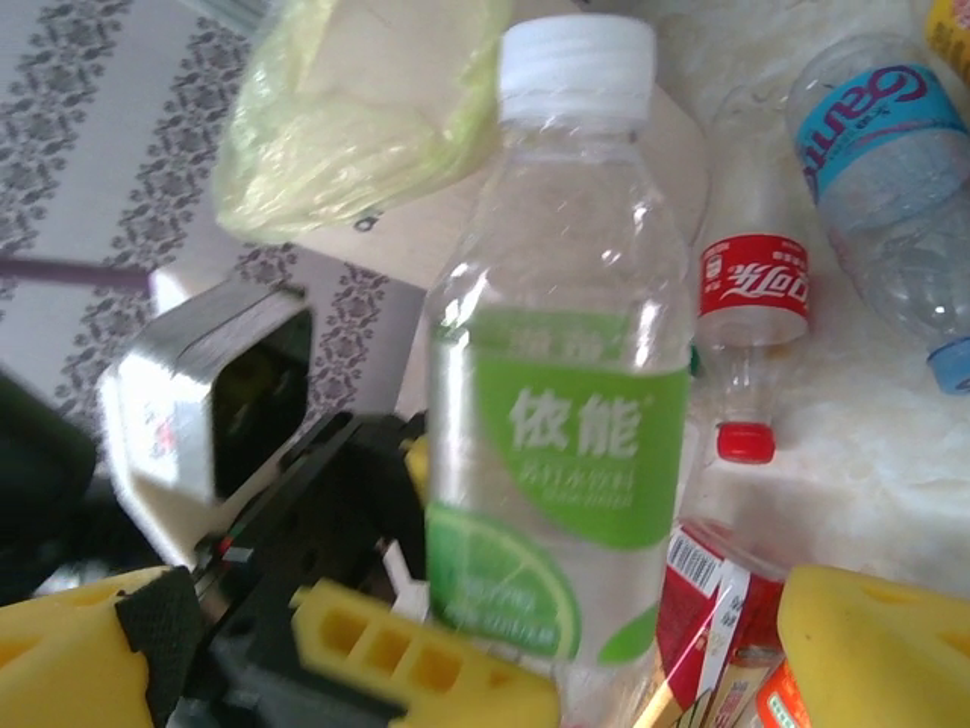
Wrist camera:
1. Printing this photo line by line beginning at the top, would the blue-label bottle at pixel [887, 167] start printing later than the red-label bottle at pixel [754, 326]?
No.
2. Which way should the wrist shift in the image, right or left, to go from hovering above the green-label bottle at pixel [553, 395] to hovering above the blue-label bottle at pixel [887, 167]?
Right.
3. Would turning the camera left swing it toward or away from the blue-label bottle at pixel [887, 167]?
Away from.
4. If the camera's far clipping plane were pulled steadily inward, which of the red-label bottle at pixel [754, 326] or the green-label bottle at pixel [553, 395] would get clipped first?
The red-label bottle.
5. Suppose the image is a map with north at the top. Is the blue-label bottle at pixel [887, 167] north of the green-label bottle at pixel [553, 395]?
Yes.
6. Which sideways nudge to the red-label bottle at pixel [754, 326] is the risky one with the green-label bottle at pixel [553, 395] nearby, right or left from the camera's view?
Left.
